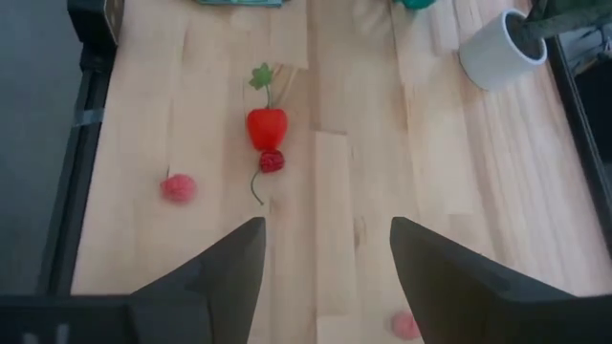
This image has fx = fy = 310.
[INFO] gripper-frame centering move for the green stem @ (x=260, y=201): Left 5cm, then down 7cm.
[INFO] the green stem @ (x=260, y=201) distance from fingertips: 19cm.
